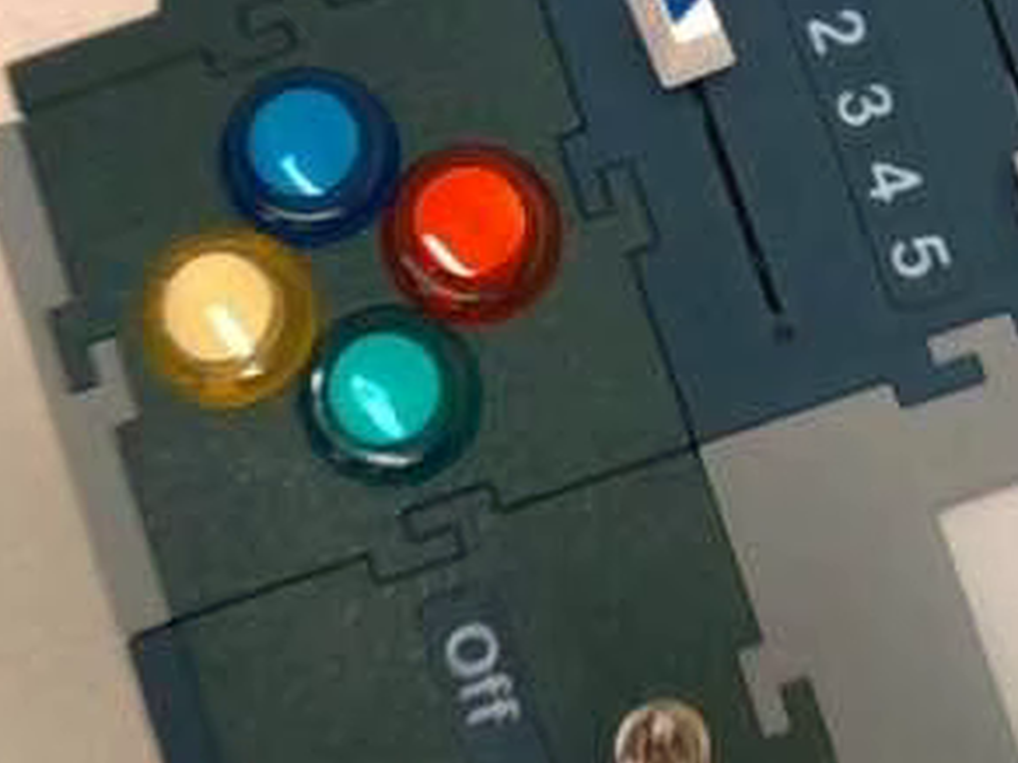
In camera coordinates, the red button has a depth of 0.264 meters.
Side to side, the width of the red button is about 0.032 meters.
